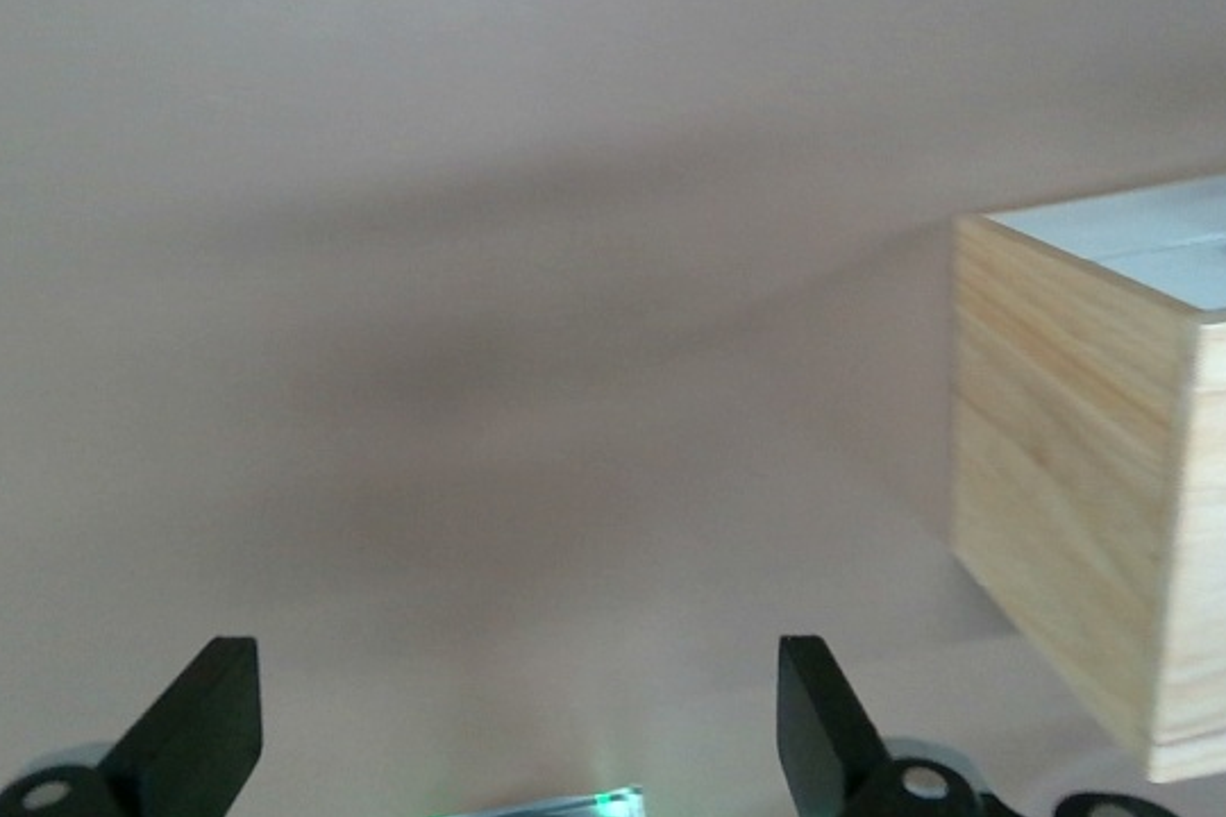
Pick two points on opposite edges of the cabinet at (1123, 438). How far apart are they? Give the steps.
Real size: about 31.7 cm
Edge pixels: (1123, 191), (1123, 745)
Size in the image = 745 - 191 = 554 px
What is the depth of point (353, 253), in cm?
52.0
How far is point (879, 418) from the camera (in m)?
0.597
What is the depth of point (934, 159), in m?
0.538
